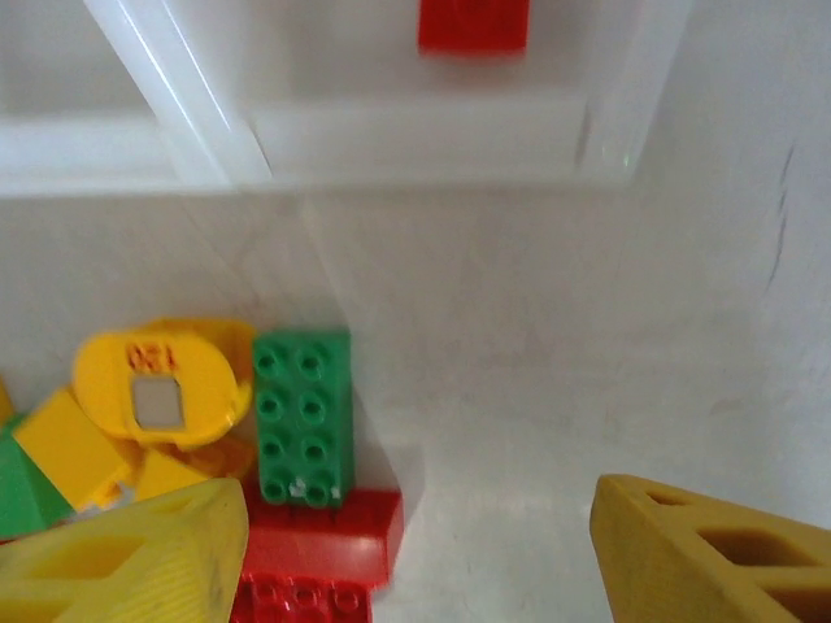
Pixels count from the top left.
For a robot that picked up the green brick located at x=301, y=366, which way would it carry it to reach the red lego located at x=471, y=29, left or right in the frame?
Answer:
Right
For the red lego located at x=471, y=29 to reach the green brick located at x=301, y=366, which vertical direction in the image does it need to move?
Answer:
Down
